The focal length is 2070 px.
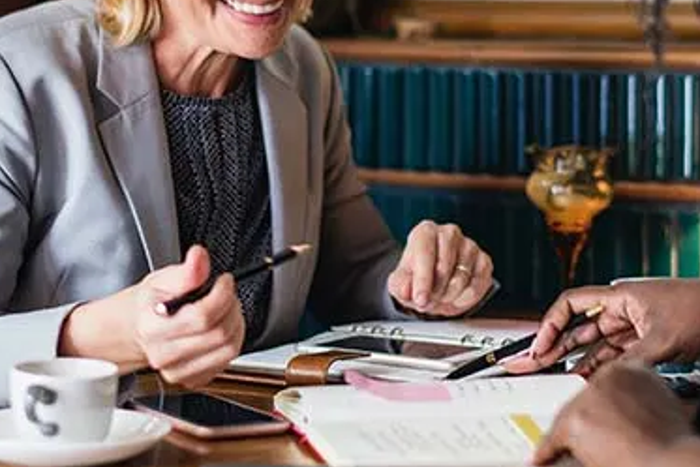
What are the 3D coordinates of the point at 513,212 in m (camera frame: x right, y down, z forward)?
(0.28, -0.04, 3.58)

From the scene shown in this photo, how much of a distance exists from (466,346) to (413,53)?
1424 mm

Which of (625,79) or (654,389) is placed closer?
(654,389)

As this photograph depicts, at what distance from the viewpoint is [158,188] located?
2.46m

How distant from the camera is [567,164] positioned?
3.26 meters

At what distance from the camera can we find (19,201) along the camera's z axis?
7.68 feet

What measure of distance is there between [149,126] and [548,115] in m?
1.21

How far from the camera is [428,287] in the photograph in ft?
8.26

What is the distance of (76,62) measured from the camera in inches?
96.1

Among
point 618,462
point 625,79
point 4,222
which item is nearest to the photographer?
point 618,462

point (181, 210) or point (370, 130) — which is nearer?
point (181, 210)

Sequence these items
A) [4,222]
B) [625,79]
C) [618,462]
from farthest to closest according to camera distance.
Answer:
[625,79]
[4,222]
[618,462]

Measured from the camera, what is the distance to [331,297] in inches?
112

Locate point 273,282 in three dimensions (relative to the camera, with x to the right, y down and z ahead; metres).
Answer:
(-0.10, 0.06, 2.60)

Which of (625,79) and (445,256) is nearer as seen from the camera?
(445,256)

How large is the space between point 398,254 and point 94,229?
58 centimetres

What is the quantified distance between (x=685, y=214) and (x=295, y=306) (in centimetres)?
104

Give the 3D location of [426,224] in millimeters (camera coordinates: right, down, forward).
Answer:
(95, -12, 2556)

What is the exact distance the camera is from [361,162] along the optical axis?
368 centimetres

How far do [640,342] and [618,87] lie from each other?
51.9 inches

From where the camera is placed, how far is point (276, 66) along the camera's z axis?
8.92 feet

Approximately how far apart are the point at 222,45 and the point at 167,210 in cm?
21

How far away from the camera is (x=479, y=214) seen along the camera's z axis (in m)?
3.61
